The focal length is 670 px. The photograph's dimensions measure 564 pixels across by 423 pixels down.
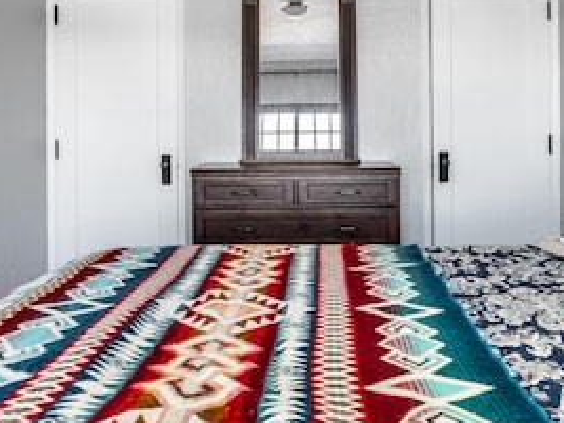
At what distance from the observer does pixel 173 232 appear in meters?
3.90

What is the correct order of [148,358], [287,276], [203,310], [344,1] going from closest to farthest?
[148,358] → [203,310] → [287,276] → [344,1]

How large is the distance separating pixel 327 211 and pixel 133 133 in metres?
1.23

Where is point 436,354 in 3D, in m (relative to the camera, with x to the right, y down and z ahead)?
(0.28, 0.25, 1.23)

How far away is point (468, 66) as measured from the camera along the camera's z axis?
3667 millimetres

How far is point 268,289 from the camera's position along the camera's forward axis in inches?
68.4

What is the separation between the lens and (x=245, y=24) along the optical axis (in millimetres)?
3564

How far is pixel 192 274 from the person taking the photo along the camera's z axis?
1930mm

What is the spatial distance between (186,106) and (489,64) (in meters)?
1.73

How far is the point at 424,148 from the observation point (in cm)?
373

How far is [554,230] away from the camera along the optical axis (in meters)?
3.74

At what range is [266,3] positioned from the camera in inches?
141

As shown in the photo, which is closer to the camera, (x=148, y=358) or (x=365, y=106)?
(x=148, y=358)

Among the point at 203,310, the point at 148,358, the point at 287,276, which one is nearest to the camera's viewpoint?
the point at 148,358

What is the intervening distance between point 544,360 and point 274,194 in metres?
2.31

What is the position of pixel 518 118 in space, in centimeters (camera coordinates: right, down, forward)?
(134, -53, 369)

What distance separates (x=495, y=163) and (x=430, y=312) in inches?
96.3

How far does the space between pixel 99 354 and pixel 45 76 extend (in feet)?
9.41

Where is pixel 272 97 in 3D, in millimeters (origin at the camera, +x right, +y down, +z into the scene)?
(-47, -629, 3638)

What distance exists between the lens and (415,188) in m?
3.77

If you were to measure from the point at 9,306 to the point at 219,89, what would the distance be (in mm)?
2286

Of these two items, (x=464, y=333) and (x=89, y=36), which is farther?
(x=89, y=36)
